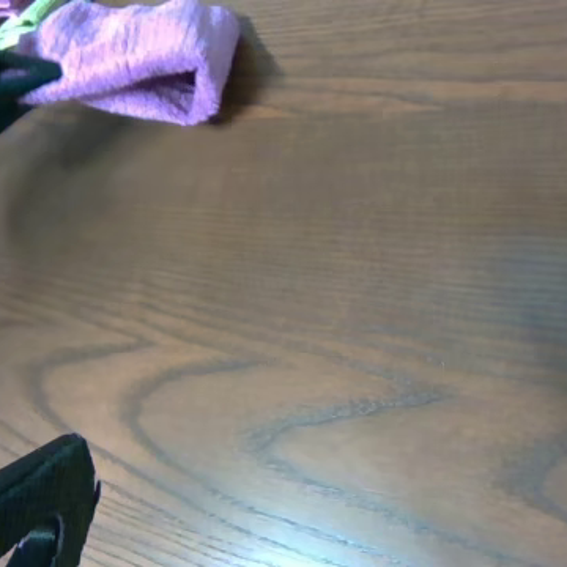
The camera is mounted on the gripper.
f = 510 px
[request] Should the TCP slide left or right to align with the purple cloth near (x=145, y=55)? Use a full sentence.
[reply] To center on the purple cloth near (x=145, y=55), the arm must translate left.
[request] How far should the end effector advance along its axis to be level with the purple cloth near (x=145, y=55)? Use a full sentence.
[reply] The purple cloth near (x=145, y=55) lies ahead of the gripper tips, along the gripper axis, by 30.8 centimetres.
